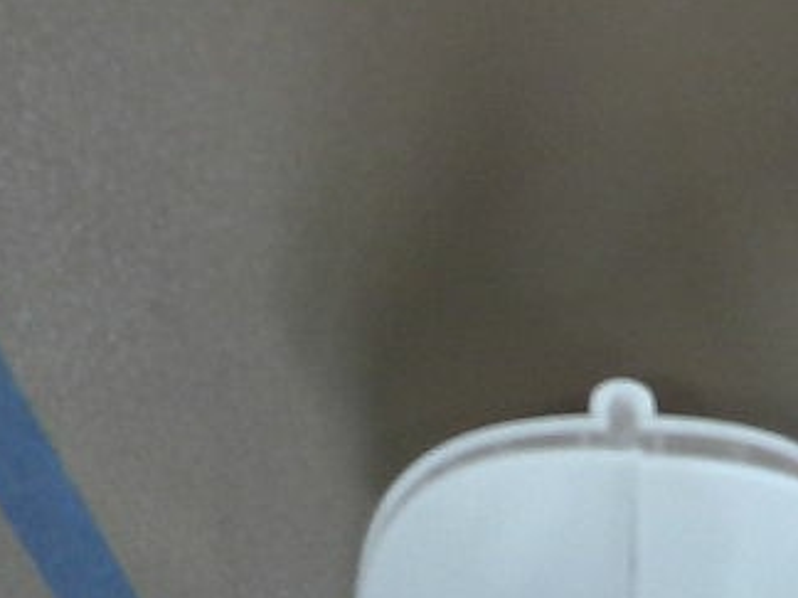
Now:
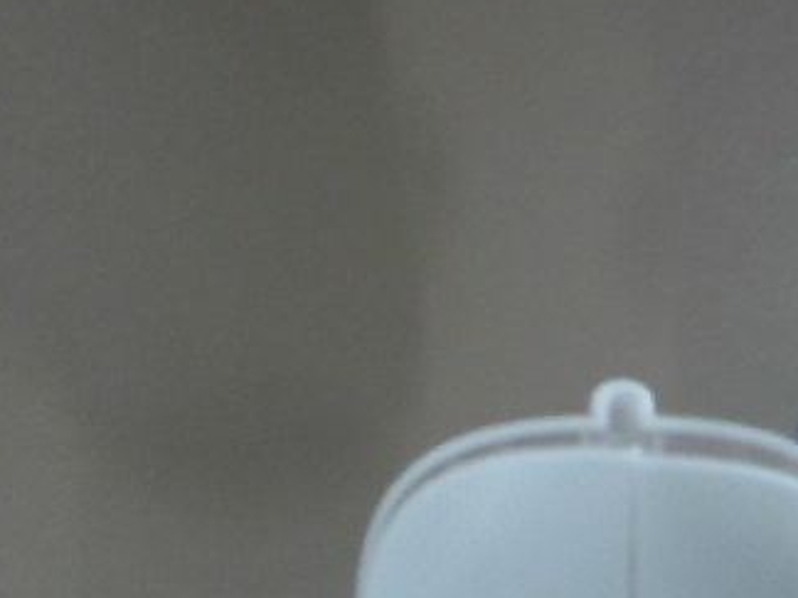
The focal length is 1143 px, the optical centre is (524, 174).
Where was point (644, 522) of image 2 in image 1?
moved
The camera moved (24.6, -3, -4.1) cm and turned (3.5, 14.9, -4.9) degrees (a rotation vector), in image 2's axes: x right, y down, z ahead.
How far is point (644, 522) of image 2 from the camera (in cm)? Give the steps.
Match in image 1: it moved, so can't triangulate
Depth by eye ≈ 14.0 cm
